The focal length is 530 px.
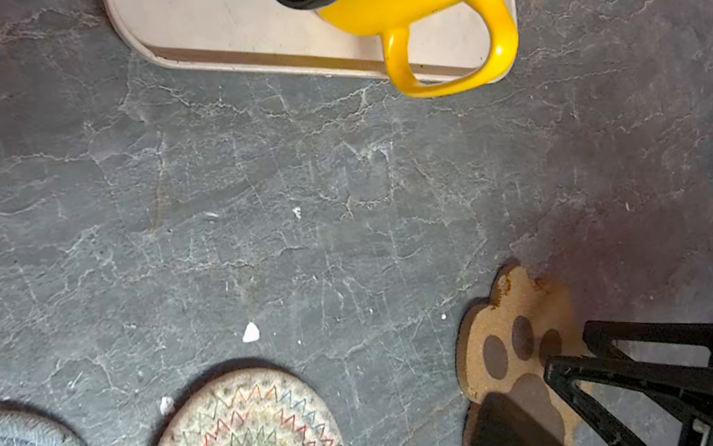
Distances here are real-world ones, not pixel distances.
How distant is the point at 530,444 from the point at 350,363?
20.6 cm

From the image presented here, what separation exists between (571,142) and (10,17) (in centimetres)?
37.5

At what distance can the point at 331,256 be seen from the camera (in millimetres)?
288

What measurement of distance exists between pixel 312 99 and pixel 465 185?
0.12 metres

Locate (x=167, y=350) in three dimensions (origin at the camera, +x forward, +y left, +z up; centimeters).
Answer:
(23.2, 8.3, -5.3)

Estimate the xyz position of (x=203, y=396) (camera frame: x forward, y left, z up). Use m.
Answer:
(0.235, 0.067, -0.070)

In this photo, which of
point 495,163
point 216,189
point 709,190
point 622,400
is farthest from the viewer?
point 709,190

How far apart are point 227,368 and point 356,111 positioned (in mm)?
142

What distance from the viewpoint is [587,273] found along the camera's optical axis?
43.1cm

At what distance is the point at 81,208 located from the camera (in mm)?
204

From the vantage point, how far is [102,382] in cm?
21.3

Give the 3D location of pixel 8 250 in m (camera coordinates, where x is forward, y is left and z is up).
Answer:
(0.187, 0.135, -0.012)

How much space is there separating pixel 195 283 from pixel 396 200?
12.8cm

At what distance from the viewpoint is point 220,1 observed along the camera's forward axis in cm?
24.1

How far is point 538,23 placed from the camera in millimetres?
408

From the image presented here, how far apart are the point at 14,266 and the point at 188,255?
7.5 cm

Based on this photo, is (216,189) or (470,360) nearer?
(216,189)

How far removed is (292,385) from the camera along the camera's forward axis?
26.4 centimetres

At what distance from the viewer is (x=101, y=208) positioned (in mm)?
210

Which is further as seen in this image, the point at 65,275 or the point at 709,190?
the point at 709,190

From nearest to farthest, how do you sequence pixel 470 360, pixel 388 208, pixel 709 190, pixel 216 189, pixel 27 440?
pixel 27 440 < pixel 216 189 < pixel 388 208 < pixel 470 360 < pixel 709 190

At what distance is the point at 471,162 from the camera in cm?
35.9
